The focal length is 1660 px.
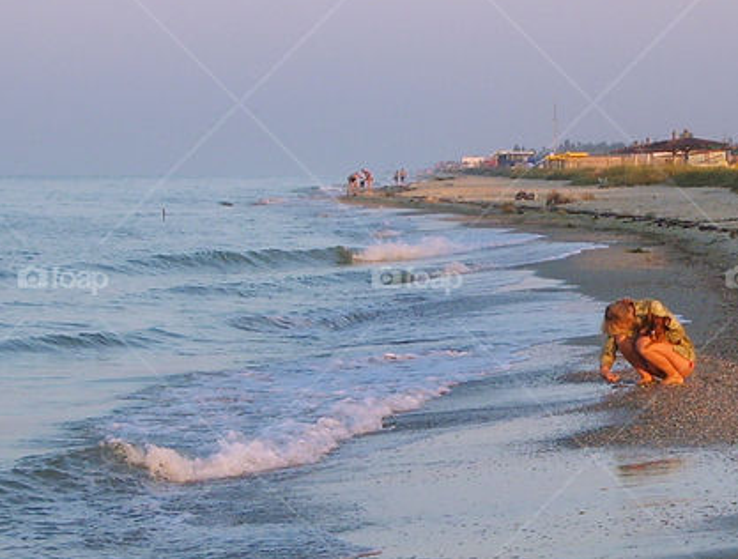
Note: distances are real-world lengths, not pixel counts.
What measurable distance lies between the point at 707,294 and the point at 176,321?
9760 mm

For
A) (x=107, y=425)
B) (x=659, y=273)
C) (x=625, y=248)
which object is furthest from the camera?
(x=625, y=248)

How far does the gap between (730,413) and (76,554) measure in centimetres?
594

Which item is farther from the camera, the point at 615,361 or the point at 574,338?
the point at 574,338

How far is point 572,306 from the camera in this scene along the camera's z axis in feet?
87.3

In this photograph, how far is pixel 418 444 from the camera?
1393cm

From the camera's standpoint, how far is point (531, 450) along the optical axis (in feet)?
42.3

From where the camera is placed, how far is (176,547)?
1066cm

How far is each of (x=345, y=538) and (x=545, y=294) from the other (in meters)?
19.6

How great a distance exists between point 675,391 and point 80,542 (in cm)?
645

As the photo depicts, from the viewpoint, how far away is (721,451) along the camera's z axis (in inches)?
479

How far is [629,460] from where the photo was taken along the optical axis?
1213cm

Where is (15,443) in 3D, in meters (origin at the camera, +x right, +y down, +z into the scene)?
(-3.29, 1.52, 15.40)

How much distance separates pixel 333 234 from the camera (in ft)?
217

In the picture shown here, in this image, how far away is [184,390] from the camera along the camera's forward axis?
19537 millimetres

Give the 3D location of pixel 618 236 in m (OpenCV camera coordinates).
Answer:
(7.29, -1.26, 48.74)

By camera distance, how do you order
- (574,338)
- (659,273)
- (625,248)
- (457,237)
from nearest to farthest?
(574,338) → (659,273) → (625,248) → (457,237)

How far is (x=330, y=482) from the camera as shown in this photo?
12583 mm

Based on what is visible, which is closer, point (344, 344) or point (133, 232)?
point (344, 344)

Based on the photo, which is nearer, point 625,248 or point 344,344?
point 344,344

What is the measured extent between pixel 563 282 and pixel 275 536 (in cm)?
2205

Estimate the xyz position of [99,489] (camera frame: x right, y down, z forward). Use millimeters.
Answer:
(-2103, 1639, 12943)

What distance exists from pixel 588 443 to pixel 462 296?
747 inches
